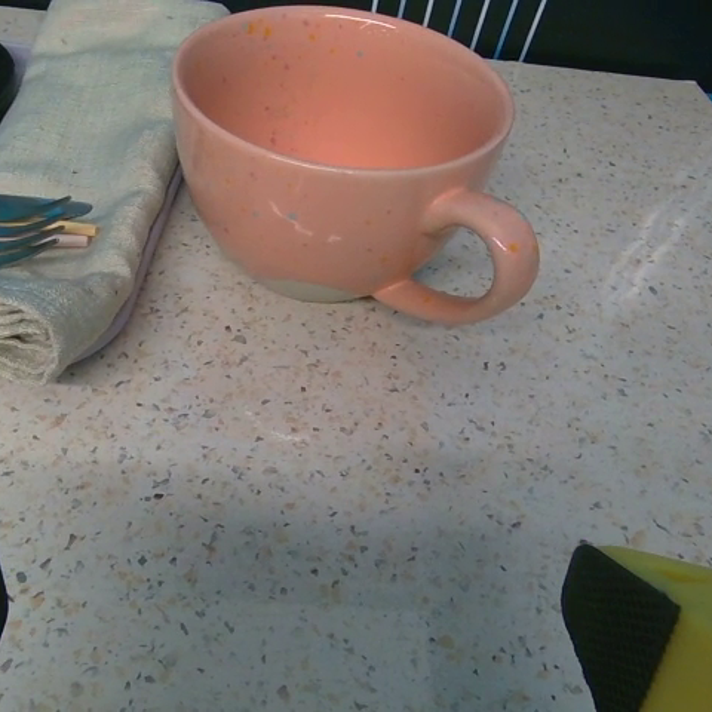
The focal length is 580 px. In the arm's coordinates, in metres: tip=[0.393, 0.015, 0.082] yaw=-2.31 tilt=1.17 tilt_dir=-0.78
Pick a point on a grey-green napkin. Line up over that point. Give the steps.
Grey-green napkin: pixel (79, 163)
Spot straight below the gripper: (255, 681)
Error right in the picture ≈ -0.082 m
Error up in the picture ≈ 0.194 m
Picture right, in the arm's axes = (cos(yaw), sin(yaw)) = (cos(-2.31), sin(-2.31)) = (-0.674, -0.739)
Picture up, in the arm's axes = (-sin(yaw), cos(yaw)) = (0.739, -0.674)
Move = error right · picture right + error up · picture up = -0.082 · (-0.674, -0.739) + 0.194 · (0.739, -0.674) = (0.199, -0.070) m
Target = tip + move = (0.393, 0.015) + (0.199, -0.070) = (0.592, -0.055) m
Length of the move = √(0.199² + (-0.070)²) = 0.211 m
Lined up already (within 0.02 m)? 0.211 ≥ 0.02, so no
